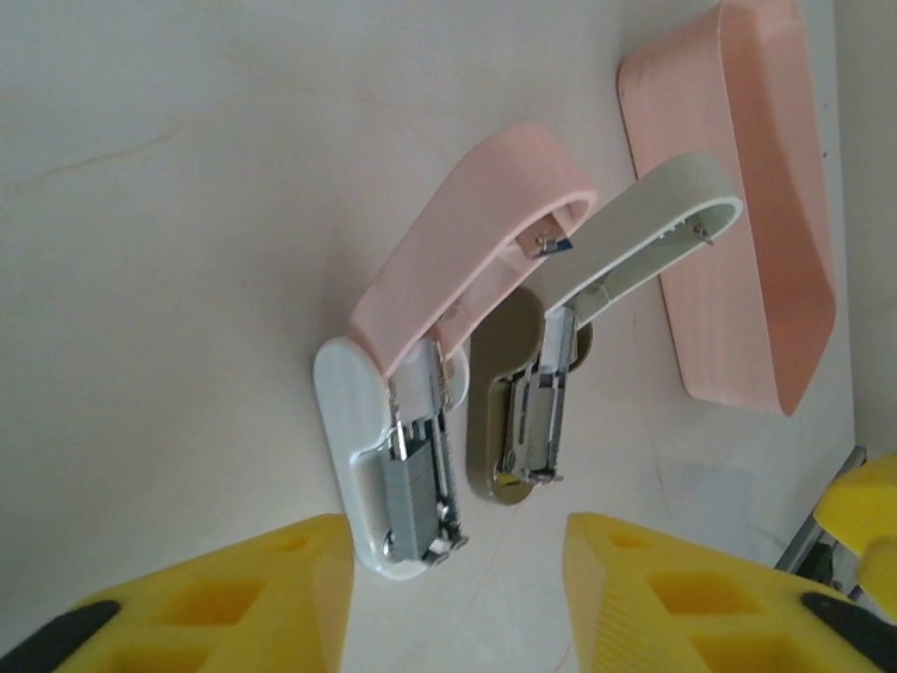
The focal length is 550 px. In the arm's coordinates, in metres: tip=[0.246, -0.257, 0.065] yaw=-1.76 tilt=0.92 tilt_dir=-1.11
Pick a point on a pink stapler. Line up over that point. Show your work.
Pink stapler: pixel (509, 206)
Where the gripper would land: (304, 494)
Error right in the picture ≈ -0.004 m
Error up in the picture ≈ 0.053 m
Picture right, in the arm's axes = (cos(yaw), sin(yaw)) = (cos(-1.76), sin(-1.76)) = (-0.188, -0.982)
Picture up, in the arm's axes = (-sin(yaw), cos(yaw)) = (0.982, -0.188)
Move = error right · picture right + error up · picture up = -0.004 · (-0.188, -0.982) + 0.053 · (0.982, -0.188) = (0.053, -0.006) m
Target = tip + move = (0.246, -0.257) + (0.053, -0.006) = (0.299, -0.263) m
Distance to move = √(0.053² + (-0.006)²) = 0.053 m
Lined up before moving (within 0.02 m)? 0.053 ≥ 0.02, so no
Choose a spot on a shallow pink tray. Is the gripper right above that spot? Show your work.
Shallow pink tray: pixel (723, 87)
Where the gripper would land: (304, 494)
Error right in the picture ≈ 0.140 m
Error up in the picture ≈ 0.128 m
Picture right, in the arm's axes = (cos(yaw), sin(yaw)) = (cos(-1.76), sin(-1.76)) = (-0.188, -0.982)
Picture up, in the arm's axes = (-sin(yaw), cos(yaw)) = (0.982, -0.188)
Move = error right · picture right + error up · picture up = 0.140 · (-0.188, -0.982) + 0.128 · (0.982, -0.188) = (0.099, -0.162) m
Target = tip + move = (0.246, -0.257) + (0.099, -0.162) = (0.345, -0.419) m
Distance to move = √(0.099² + (-0.162)²) = 0.190 m
Lined up (within 0.02 m)? 0.190 ≥ 0.02, so no
